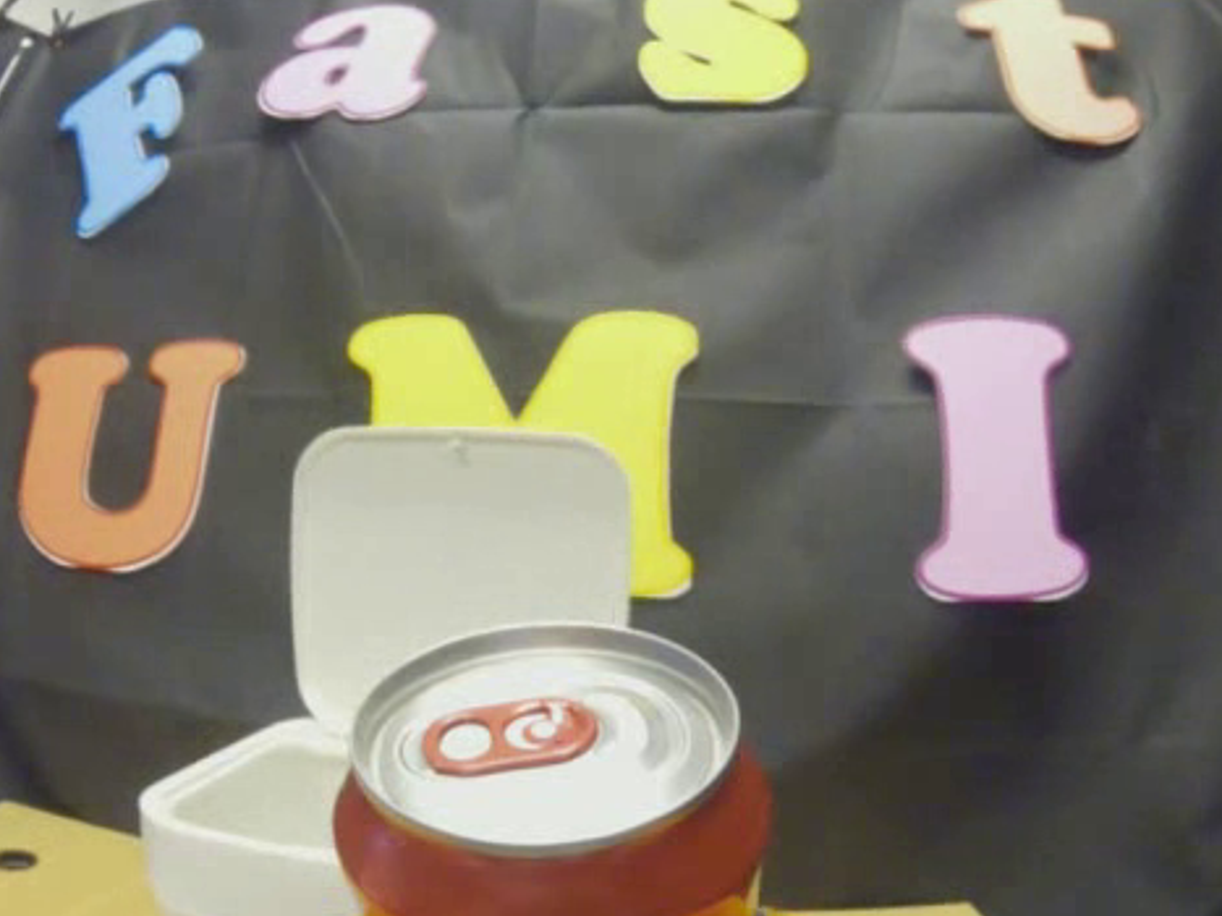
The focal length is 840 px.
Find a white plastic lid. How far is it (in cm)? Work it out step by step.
Pixel: (461, 527)
Opposite edges: (291, 579), (629, 579)
Size in the image = 629 - 291 = 338 px
True size ≈ 18.6 cm
Distance = focal length × true size / size in the image = 840 × 18.6 / 338 = 46.2 cm
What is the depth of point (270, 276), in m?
0.834
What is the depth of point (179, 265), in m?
0.842
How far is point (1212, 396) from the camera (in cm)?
63.4
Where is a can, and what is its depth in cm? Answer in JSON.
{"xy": [556, 796], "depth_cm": 10.0}
